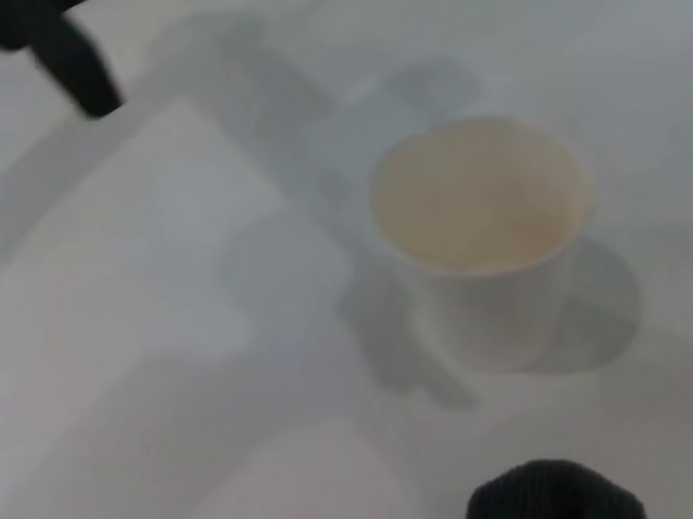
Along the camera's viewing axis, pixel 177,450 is 0.28 m out.
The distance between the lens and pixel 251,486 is 0.27 m.
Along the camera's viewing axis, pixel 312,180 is 0.36 m out.
